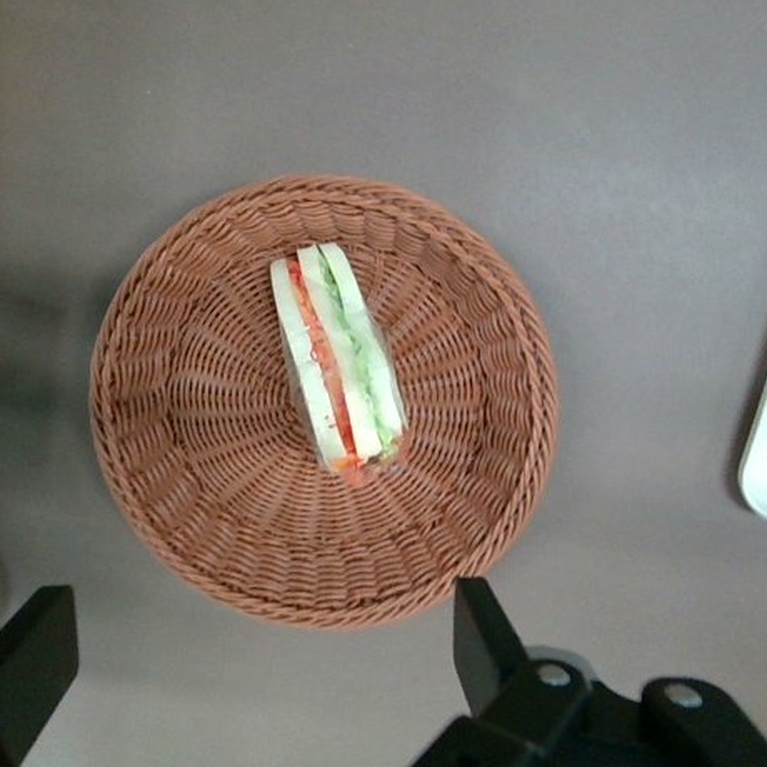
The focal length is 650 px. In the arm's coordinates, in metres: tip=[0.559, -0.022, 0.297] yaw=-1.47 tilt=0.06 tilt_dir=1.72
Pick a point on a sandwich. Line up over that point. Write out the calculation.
Sandwich: at (340, 365)
Where the gripper would land: (348, 417)
Offset right in the picture ≈ -0.005 m
Offset up in the picture ≈ 0.024 m
Picture right, in the arm's axes = (cos(yaw), sin(yaw)) = (cos(-1.47), sin(-1.47)) = (0.101, -0.995)
Picture up, in the arm's axes = (-sin(yaw), cos(yaw)) = (0.995, 0.101)
Move = offset right * picture right + offset up * picture up = -0.005 * (0.101, -0.995) + 0.024 * (0.995, 0.101) = (0.023, 0.007) m
Goal = tip + move = (0.559, -0.022) + (0.023, 0.007) = (0.582, -0.015) m
Distance to move = sqrt(0.023^2 + 0.007^2) = 0.024 m
Already lined up (within 0.02 m)? 0.024 >= 0.02, so no
